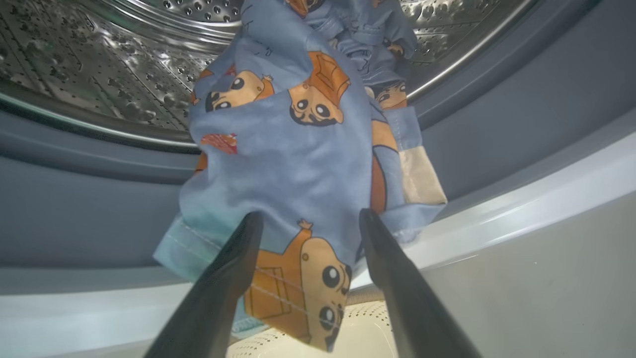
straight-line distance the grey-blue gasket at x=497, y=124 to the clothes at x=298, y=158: 0.11 m.
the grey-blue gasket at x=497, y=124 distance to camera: 0.13 m.
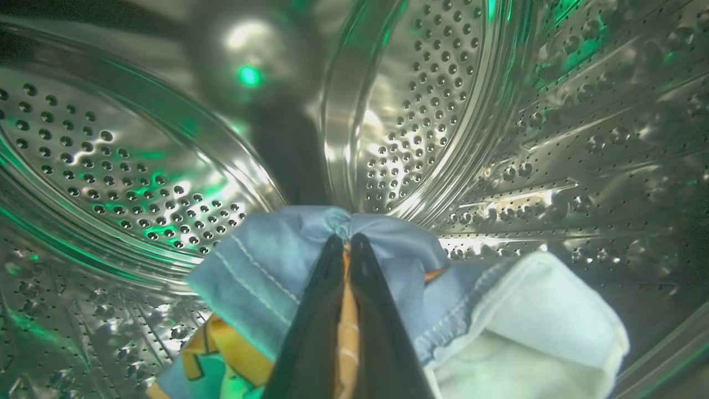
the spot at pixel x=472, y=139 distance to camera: 0.28 m.
